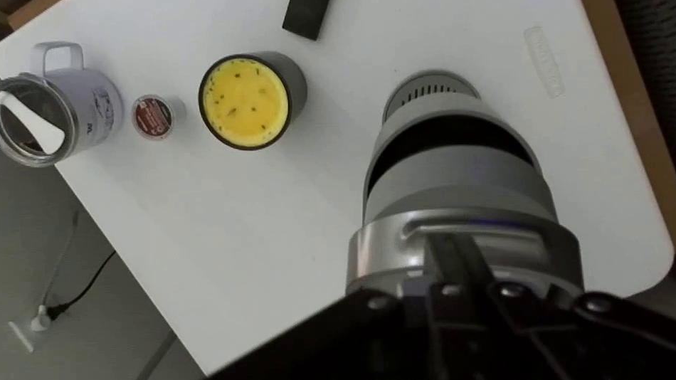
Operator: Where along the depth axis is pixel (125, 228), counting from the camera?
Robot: 0.685 meters
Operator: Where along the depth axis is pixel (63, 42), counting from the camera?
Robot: 0.571 meters
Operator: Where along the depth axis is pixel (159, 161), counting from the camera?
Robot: 0.646 meters
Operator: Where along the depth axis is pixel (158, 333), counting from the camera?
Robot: 1.178 meters
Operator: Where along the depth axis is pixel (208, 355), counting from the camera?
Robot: 0.732 meters
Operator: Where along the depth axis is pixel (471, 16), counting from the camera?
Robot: 0.542 meters
